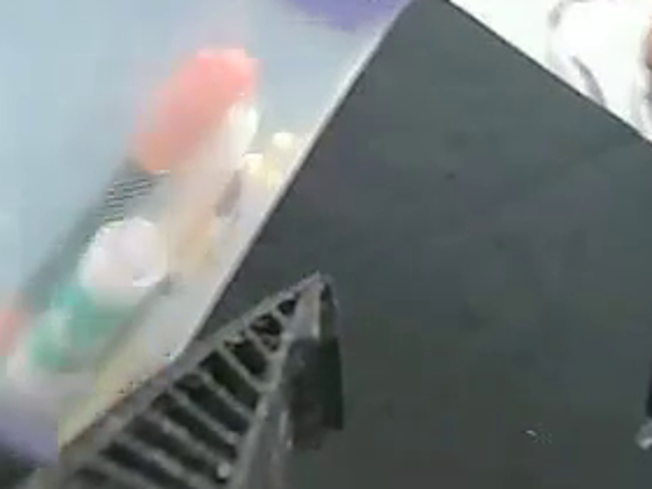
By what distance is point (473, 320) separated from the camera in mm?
451

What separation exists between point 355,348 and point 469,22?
0.28m

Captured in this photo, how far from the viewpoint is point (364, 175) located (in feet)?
1.69

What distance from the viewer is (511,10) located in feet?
3.15

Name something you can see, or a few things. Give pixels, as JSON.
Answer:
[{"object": "stationery", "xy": [117, 215]}]

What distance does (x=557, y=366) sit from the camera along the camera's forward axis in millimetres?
437

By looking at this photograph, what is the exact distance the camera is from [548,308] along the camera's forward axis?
0.46 meters

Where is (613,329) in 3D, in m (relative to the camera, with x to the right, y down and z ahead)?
(0.125, 0.037, 0.457)

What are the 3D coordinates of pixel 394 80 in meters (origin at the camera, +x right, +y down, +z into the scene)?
(0.038, -0.091, 0.579)

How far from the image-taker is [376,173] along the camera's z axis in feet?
1.69

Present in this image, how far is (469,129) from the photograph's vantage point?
1.815 ft

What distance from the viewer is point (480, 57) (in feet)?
2.00
